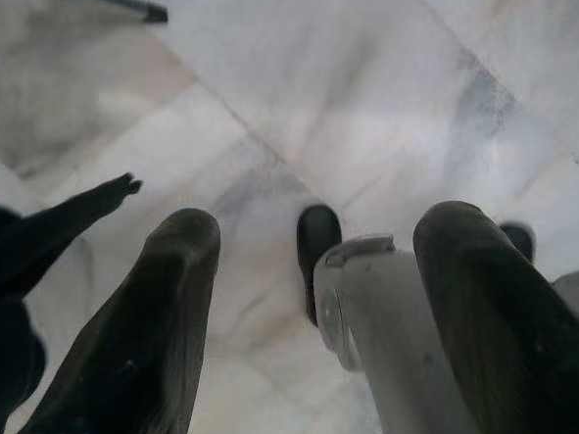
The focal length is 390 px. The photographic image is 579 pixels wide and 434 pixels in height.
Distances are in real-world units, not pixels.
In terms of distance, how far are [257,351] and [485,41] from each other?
23.36 inches

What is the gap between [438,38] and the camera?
0.595 meters

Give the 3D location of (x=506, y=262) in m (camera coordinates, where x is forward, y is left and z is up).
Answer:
(0.072, -0.040, -0.008)

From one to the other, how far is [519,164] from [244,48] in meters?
0.459

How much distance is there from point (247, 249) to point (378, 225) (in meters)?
0.205

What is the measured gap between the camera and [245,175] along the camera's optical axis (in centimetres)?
60.0

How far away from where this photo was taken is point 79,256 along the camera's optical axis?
60.6 cm

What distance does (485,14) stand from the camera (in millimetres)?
594

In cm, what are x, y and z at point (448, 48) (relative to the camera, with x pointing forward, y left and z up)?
(59.7, -24.0, 25.6)

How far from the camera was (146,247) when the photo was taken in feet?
0.262

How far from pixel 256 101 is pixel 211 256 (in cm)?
53.5

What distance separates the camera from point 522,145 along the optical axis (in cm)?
61.4

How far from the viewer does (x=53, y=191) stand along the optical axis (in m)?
0.597

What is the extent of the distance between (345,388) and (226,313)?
224 mm

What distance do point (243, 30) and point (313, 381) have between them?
0.551m

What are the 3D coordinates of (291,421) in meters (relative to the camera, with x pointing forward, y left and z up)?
(0.641, -0.003, -0.330)

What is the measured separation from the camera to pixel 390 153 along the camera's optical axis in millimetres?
610

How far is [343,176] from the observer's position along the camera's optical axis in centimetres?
61.1
